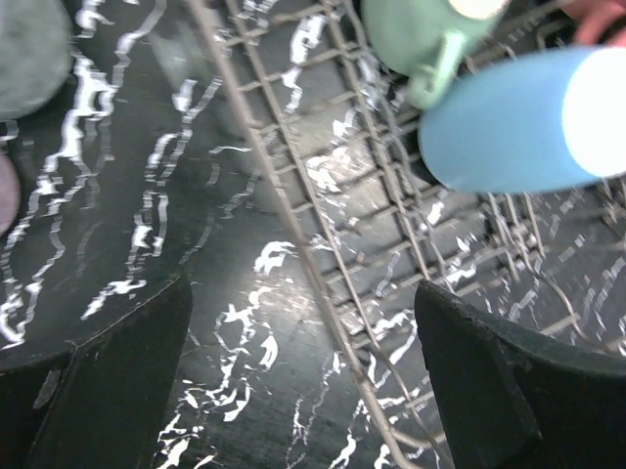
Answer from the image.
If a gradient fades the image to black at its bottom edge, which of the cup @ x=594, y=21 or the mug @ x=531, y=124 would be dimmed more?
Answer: the mug
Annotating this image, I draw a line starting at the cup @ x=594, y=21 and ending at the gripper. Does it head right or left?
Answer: left
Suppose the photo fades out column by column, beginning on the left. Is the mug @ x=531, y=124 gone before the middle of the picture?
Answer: no
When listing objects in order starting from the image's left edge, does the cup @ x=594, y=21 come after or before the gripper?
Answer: after
